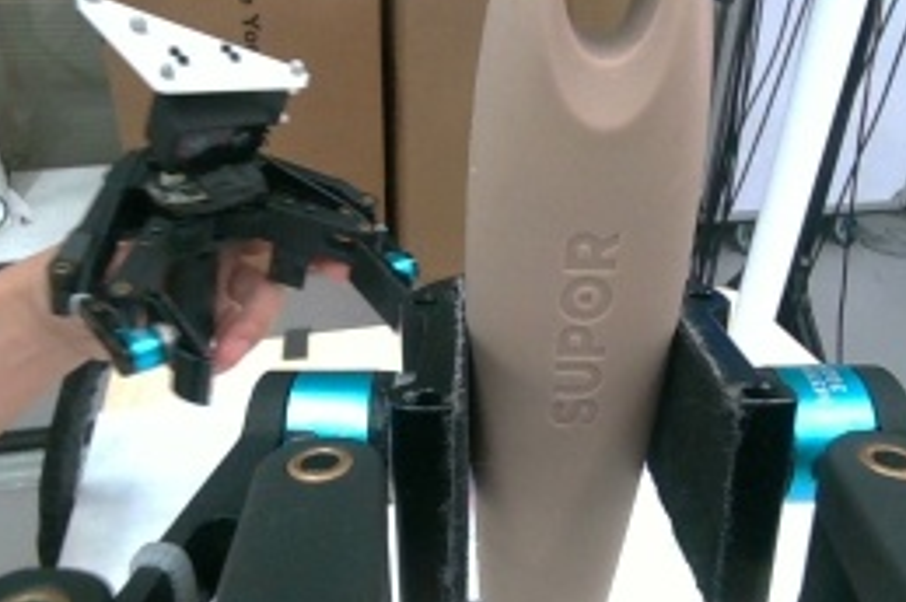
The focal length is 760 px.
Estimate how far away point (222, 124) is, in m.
0.299
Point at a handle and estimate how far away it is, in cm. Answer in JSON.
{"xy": [589, 99], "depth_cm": 7.5}
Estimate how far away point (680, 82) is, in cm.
7.6
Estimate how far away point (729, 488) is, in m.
0.079
